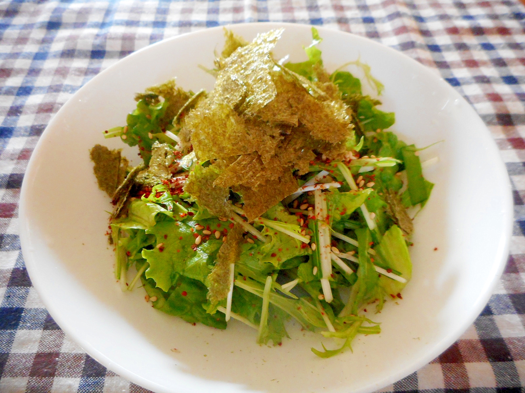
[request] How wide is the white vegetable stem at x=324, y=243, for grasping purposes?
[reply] Looks like 0.2 inches.
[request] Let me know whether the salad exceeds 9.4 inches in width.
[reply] No
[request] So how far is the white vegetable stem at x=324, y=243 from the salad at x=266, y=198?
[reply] Looks like 1.4 inches.
